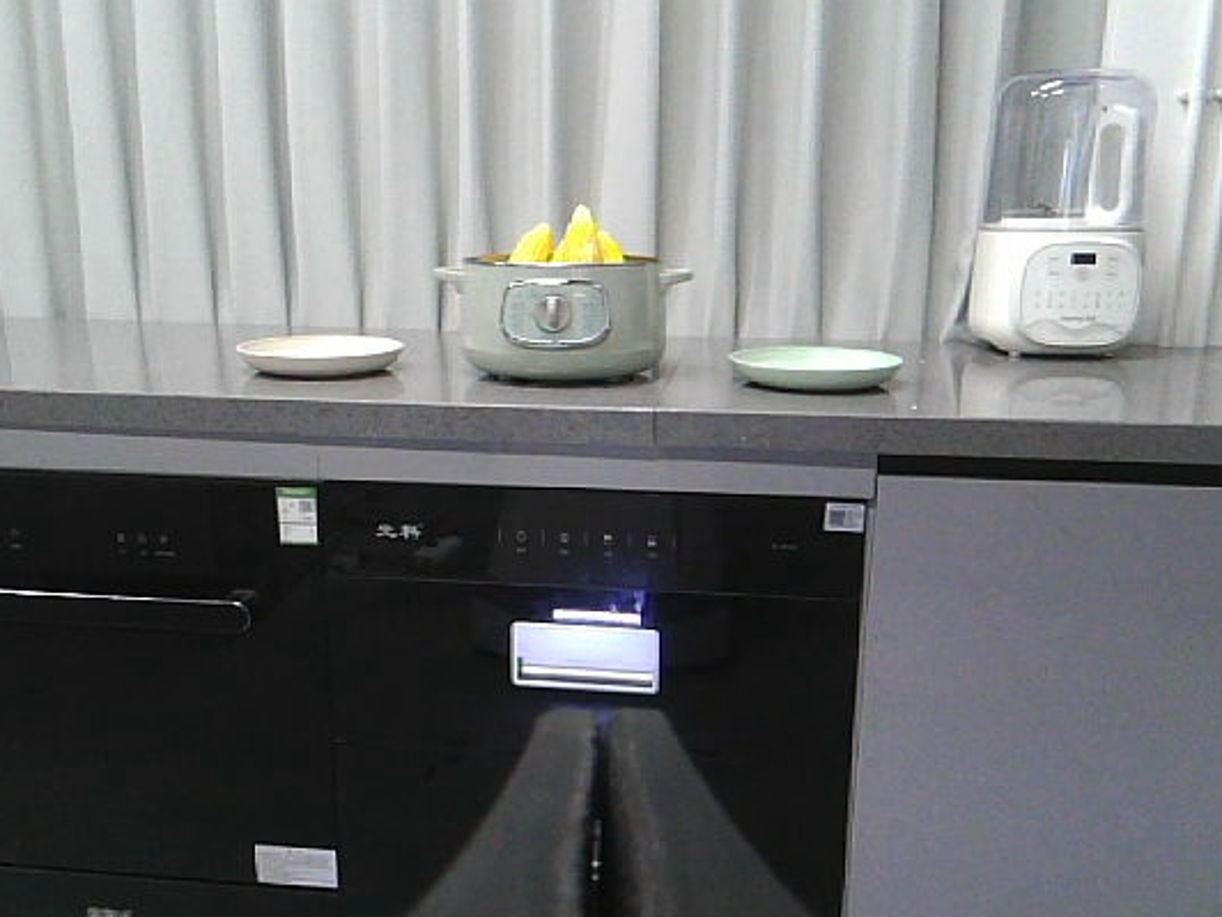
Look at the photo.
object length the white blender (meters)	0.4
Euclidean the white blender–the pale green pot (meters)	0.7
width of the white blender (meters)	0.2
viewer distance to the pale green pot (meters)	1.2
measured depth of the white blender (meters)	1.5
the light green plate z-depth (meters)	1.4
